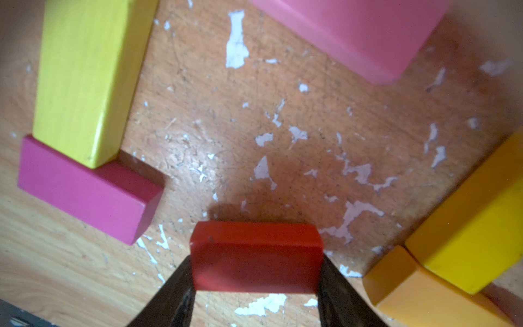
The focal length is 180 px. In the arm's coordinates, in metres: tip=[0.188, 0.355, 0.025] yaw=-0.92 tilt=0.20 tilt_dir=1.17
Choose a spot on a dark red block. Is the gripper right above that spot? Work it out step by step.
Dark red block: at (255, 256)
Where the gripper would land: (257, 264)
Offset right in the image ≈ 0.000 m
Offset up in the image ≈ 0.013 m
Image right, in the arm's axes = (cos(yaw), sin(yaw)) = (cos(-0.92), sin(-0.92)) = (0.606, -0.796)
Image up, in the arm's axes = (-sin(yaw), cos(yaw)) = (0.796, 0.606)
Move = offset right × image right + offset up × image up = 0.000 × (0.606, -0.796) + 0.013 × (0.796, 0.606) = (0.010, 0.008) m
Target = tip + move = (0.188, 0.355) + (0.010, 0.008) = (0.198, 0.363) m
Length of the move = √(0.010² + 0.008²) = 0.013 m
Lined up (within 0.02 m)? 0.013 < 0.02, so yes
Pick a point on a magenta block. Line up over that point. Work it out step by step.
Magenta block: at (84, 193)
Where the gripper would land: (257, 264)
Offset right in the image ≈ -0.082 m
Offset up in the image ≈ 0.036 m
Image right, in the arm's axes = (cos(yaw), sin(yaw)) = (cos(-0.92), sin(-0.92)) = (0.606, -0.796)
Image up, in the arm's axes = (-sin(yaw), cos(yaw)) = (0.796, 0.606)
Move = offset right × image right + offset up × image up = -0.082 × (0.606, -0.796) + 0.036 × (0.796, 0.606) = (-0.021, 0.087) m
Target = tip + move = (0.188, 0.355) + (-0.021, 0.087) = (0.167, 0.442) m
Length of the move = √((-0.021)² + 0.087²) = 0.089 m
Lined up before the move (within 0.02 m)? 0.089 ≥ 0.02, so no
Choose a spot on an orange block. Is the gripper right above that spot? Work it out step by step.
Orange block: at (419, 294)
Where the gripper would land: (257, 264)
Offset right in the image ≈ 0.077 m
Offset up in the image ≈ -0.005 m
Image right, in the arm's axes = (cos(yaw), sin(yaw)) = (cos(-0.92), sin(-0.92)) = (0.606, -0.796)
Image up, in the arm's axes = (-sin(yaw), cos(yaw)) = (0.796, 0.606)
Move = offset right × image right + offset up × image up = 0.077 × (0.606, -0.796) + (-0.005) × (0.796, 0.606) = (0.043, -0.064) m
Target = tip + move = (0.188, 0.355) + (0.043, -0.064) = (0.231, 0.291) m
Length of the move = √(0.043² + (-0.064)²) = 0.077 m
Lined up (within 0.02 m)? 0.077 ≥ 0.02, so no
